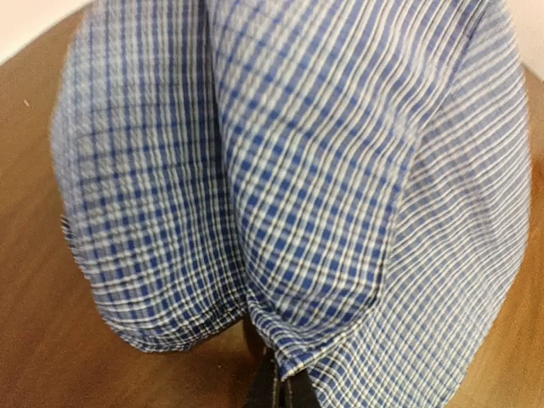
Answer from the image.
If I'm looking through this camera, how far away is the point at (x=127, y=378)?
Depth: 13.0 cm.
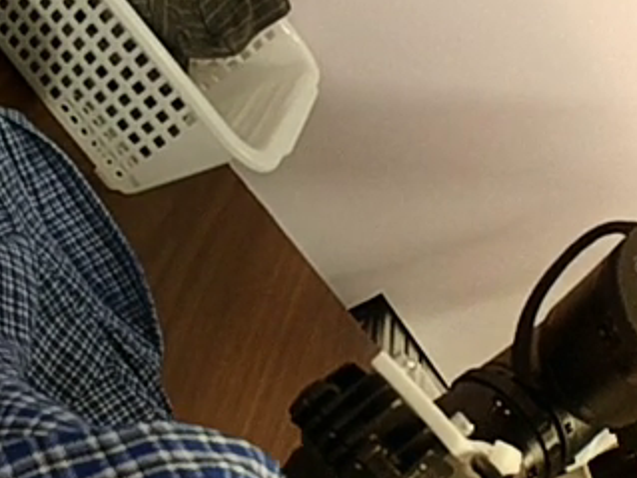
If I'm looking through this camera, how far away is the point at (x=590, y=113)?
Depth: 59.5 cm.
